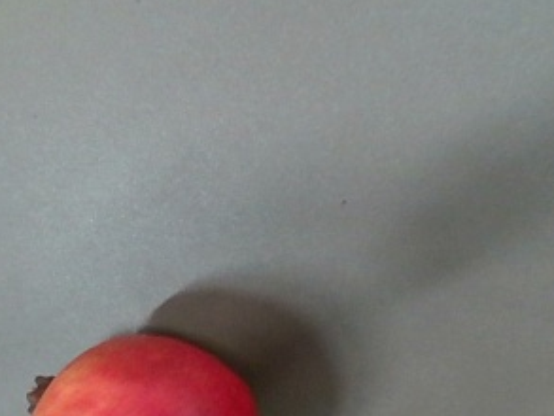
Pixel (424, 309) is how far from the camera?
243 mm
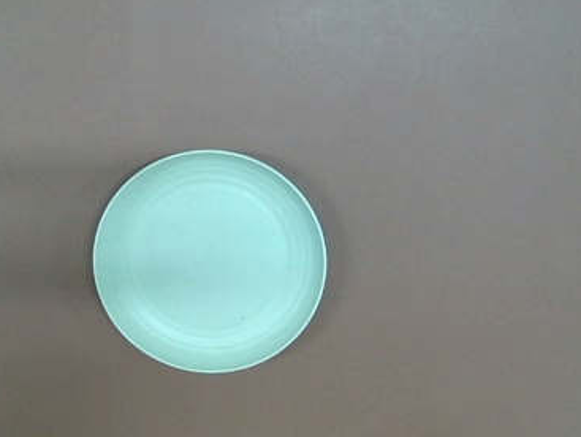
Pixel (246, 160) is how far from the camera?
576 mm
